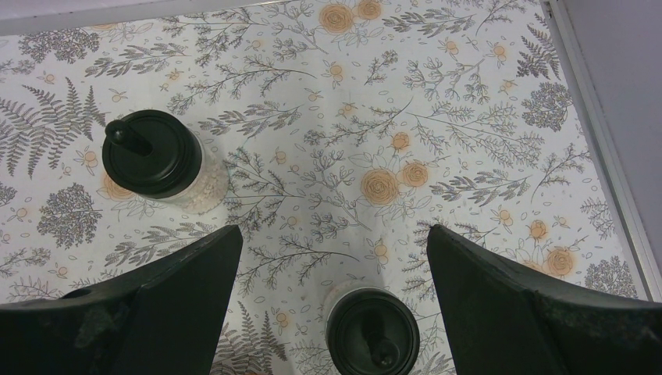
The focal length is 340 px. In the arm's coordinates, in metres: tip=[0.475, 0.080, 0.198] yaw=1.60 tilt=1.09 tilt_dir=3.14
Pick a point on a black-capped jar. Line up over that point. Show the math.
Black-capped jar: pixel (159, 163)
Going straight down, the gripper lands at: (324, 249)
Offset right in the image ≈ -0.117 m
Offset up in the image ≈ 0.055 m
Image right, in the arm's axes = (cos(yaw), sin(yaw)) = (cos(1.60), sin(1.60)) = (-0.029, 1.000)
Image up, in the arm's axes = (-sin(yaw), cos(yaw)) = (-1.000, -0.029)
Move = offset right × image right + offset up × image up = -0.117 × (-0.029, 1.000) + 0.055 × (-1.000, -0.029) = (-0.052, -0.119) m
New position = tip + move = (0.475, 0.080) + (-0.052, -0.119) = (0.423, -0.039) m
Distance to move = √((-0.052)² + (-0.119)²) = 0.130 m
Lined up to begin with (within 0.02 m)? 0.130 ≥ 0.02, so no
